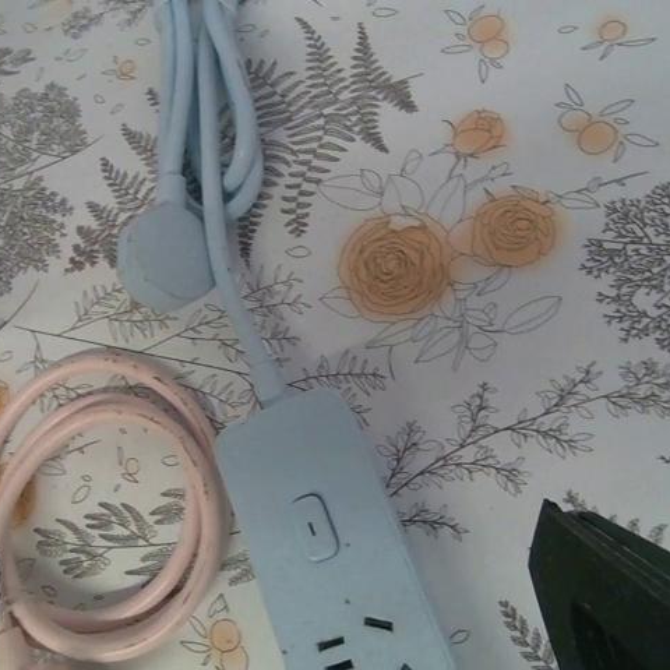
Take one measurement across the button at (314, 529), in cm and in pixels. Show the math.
Real size ≈ 1.8 cm
Endpoints: (302, 497), (325, 559)
Apparent size = √((325 − 302)² + (559 − 497)²) = 66 px
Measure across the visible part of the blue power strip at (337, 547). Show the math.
Real size ≈ 4.3 cm
Endpoints: (259, 580), (398, 522)
Apparent size = √((398 − 259)² + (580 − 522)²) = 151 px
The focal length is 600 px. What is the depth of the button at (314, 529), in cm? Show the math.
Distance = focal length × real size / apparent size = 600 × 1.8 / 66 = 16.4 cm
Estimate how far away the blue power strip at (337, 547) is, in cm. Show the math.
Distance = focal length × real size / apparent size = 600 × 4.3 / 151 = 17.1 cm
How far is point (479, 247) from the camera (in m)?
0.205
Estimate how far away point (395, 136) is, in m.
0.225
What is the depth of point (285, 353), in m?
0.216
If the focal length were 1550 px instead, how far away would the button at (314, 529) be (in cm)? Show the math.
Distance = focal length × real size / apparent size = 1550 × 1.8 / 66 = 42.3 cm
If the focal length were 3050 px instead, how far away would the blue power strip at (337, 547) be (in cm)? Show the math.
Distance = focal length × real size / apparent size = 3050 × 4.3 / 151 = 86.9 cm
